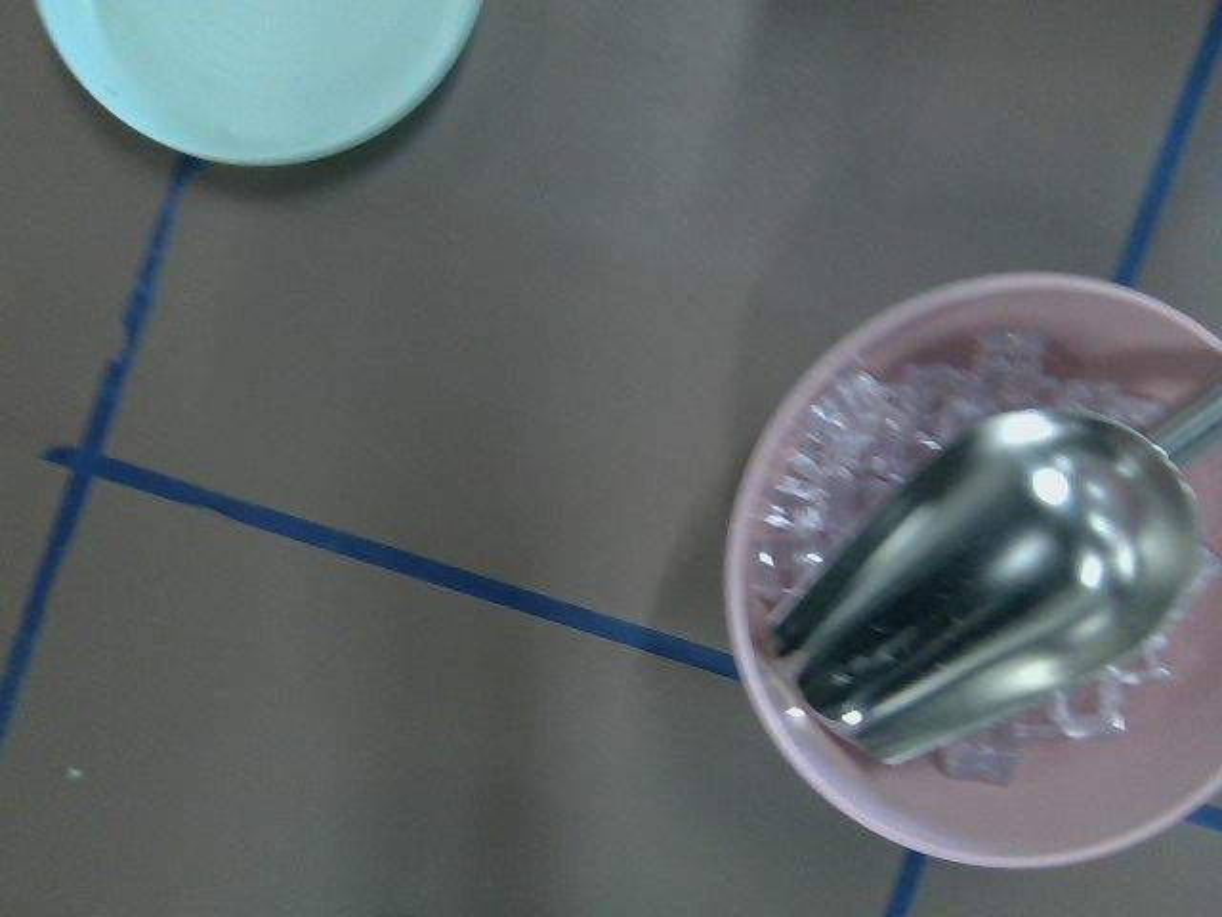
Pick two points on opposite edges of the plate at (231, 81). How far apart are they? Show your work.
Actual size ≈ 14.7 cm
Edge pixels: (79, 82), (438, 82)
Size in pixels = 438 - 79 = 359 px
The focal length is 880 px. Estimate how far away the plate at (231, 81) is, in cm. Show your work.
Distance = focal length · actual size / size in pixels = 880 · 14.7 / 359 = 36.0 cm
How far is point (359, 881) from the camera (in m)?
0.385
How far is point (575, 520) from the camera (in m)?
0.384
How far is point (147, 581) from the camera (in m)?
0.378
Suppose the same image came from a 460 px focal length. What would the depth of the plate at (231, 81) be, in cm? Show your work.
Distance = focal length · actual size / size in pixels = 460 · 14.7 / 359 = 18.8 cm
